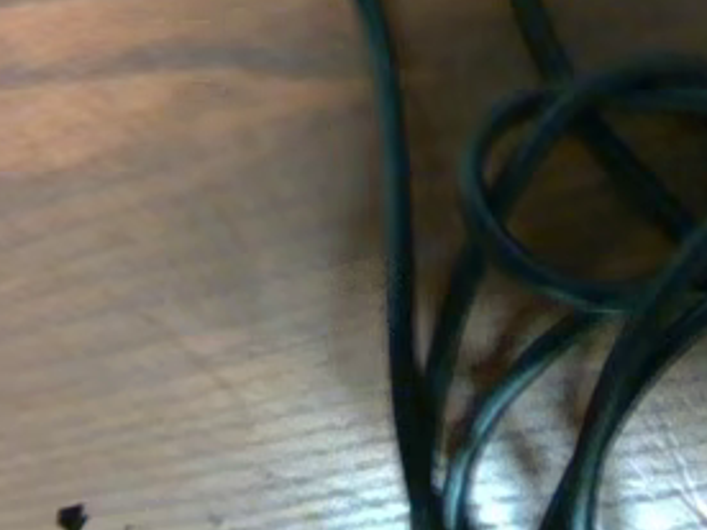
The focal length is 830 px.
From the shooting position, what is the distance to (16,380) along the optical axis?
6.59 inches

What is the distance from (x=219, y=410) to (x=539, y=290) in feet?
0.206

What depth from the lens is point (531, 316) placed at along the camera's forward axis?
137 millimetres

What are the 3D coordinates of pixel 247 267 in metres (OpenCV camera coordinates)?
(-0.018, 0.001, 0.152)

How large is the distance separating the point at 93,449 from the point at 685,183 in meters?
0.117

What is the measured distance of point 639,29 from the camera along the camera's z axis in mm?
129

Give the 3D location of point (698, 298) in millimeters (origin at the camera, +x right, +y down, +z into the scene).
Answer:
(55, 5, 126)

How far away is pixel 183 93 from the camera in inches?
6.05

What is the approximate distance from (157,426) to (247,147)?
0.054 metres

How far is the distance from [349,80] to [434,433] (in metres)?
0.062

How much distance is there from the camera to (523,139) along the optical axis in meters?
0.134

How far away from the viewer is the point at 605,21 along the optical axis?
0.131m

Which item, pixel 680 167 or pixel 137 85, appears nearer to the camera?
pixel 680 167

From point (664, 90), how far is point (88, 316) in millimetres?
110

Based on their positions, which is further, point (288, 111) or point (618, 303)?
point (288, 111)

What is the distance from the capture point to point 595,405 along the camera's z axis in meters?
0.127

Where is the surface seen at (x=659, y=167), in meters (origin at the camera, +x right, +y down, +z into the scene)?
(0.049, -0.016, 0.129)

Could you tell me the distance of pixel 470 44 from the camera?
0.452 feet

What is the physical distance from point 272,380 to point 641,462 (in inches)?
2.60

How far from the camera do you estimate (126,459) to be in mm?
161

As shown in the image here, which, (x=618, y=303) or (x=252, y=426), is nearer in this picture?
(x=618, y=303)
